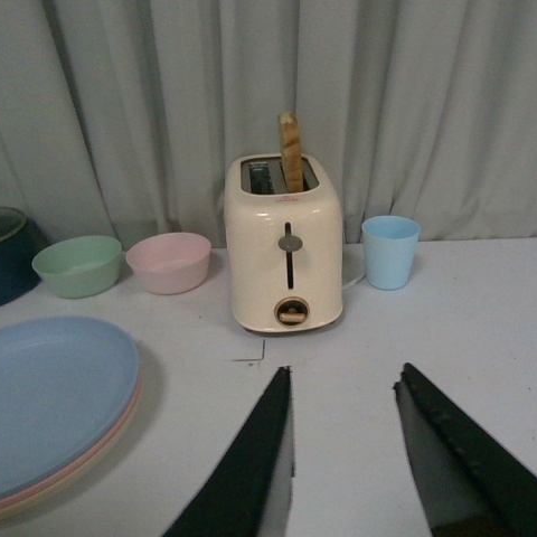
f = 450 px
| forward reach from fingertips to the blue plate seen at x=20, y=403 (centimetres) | 23.4 |
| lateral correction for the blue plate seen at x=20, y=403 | left |
